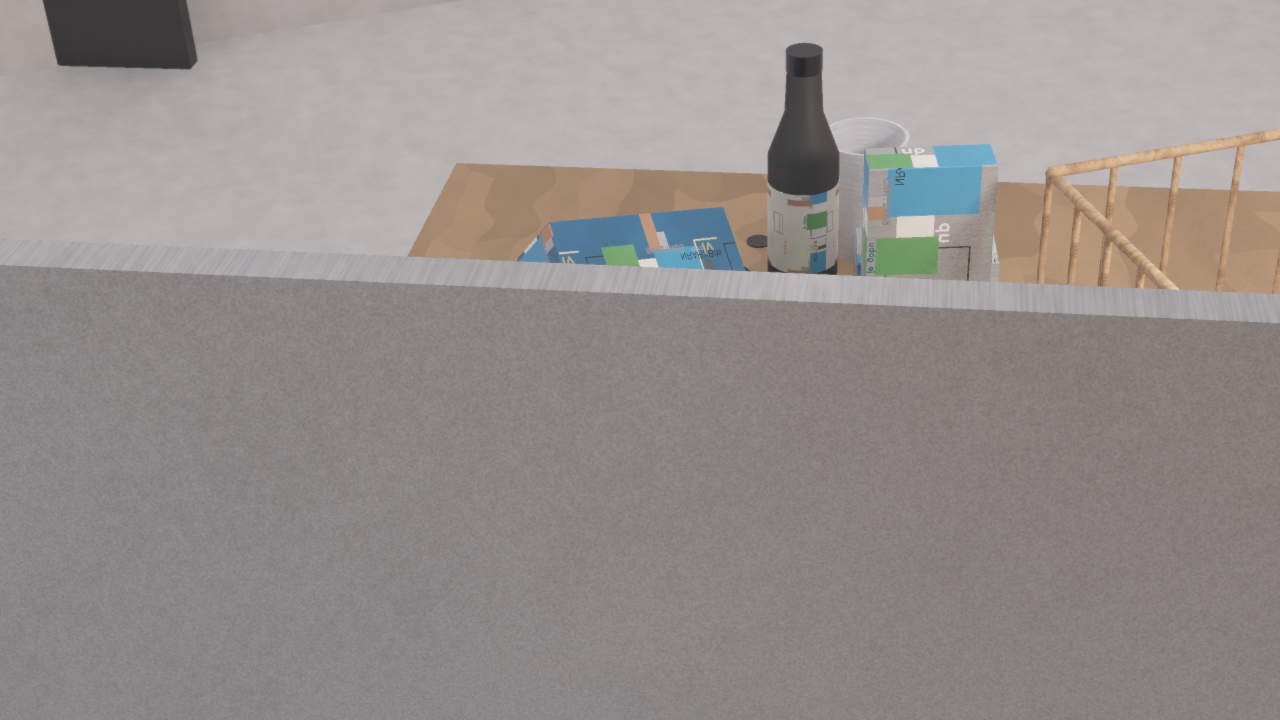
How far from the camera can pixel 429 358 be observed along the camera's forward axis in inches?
27.53

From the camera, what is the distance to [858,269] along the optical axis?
147.7 cm

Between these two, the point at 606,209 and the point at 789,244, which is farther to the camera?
the point at 606,209

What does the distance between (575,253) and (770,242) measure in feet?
0.744

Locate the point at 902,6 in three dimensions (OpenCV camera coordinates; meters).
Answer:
(0.649, -0.875, 4.473)

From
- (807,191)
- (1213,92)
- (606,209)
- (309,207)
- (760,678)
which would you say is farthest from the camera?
(1213,92)

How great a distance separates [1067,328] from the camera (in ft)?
2.126

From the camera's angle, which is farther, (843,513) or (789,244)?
(789,244)

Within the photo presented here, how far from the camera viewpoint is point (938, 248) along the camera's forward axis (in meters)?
1.397

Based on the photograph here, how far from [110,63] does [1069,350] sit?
4026 mm

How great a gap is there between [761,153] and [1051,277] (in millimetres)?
2272

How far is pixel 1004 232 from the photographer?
1.660 m

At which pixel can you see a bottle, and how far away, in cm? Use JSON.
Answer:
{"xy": [803, 174], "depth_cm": 148.1}

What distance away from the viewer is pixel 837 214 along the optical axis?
1.524m

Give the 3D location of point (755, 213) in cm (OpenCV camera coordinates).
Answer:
(10.9, -13.9, 171.0)

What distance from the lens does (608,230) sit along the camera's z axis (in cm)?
140.1

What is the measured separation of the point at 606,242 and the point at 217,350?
0.702 m

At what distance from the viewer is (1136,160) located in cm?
132.5
